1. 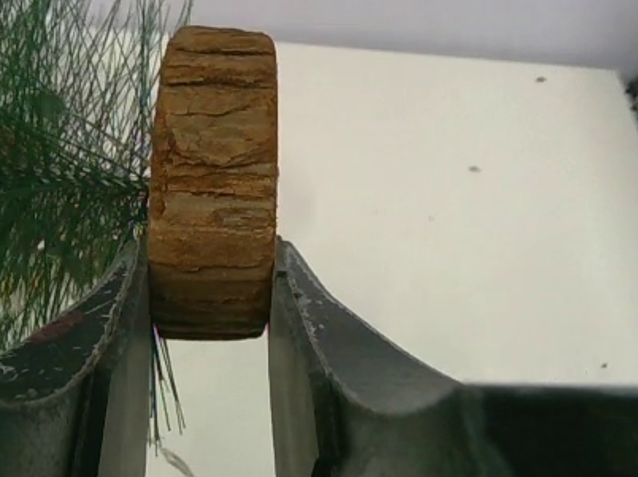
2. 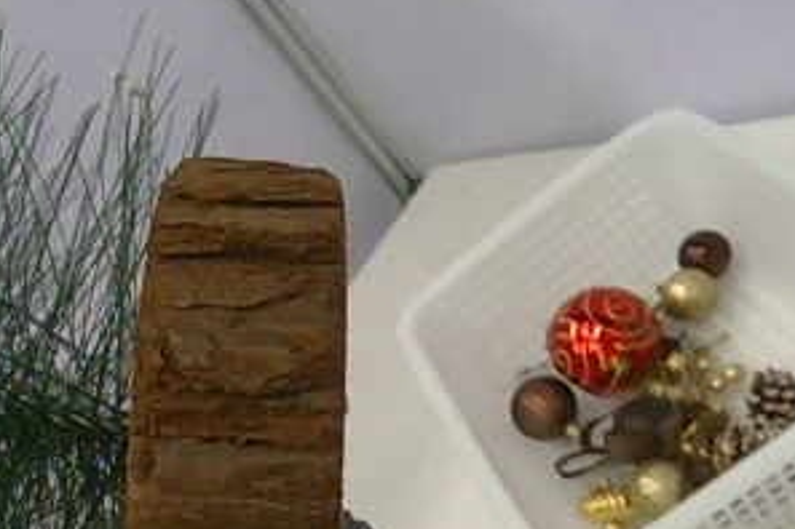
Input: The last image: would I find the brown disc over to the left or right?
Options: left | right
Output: left
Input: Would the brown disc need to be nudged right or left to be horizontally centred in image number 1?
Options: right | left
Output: right
